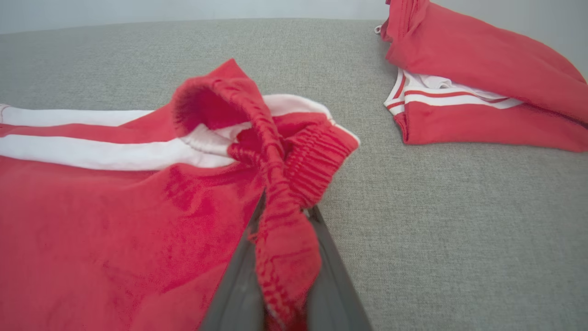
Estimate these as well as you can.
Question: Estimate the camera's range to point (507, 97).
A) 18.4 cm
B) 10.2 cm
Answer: A

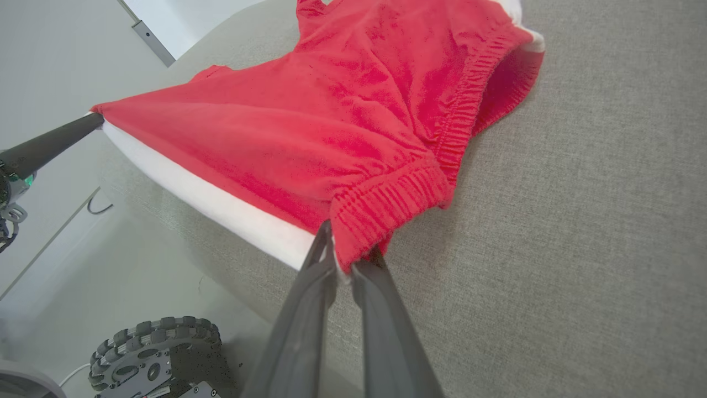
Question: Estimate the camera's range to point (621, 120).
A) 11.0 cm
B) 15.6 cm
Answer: B

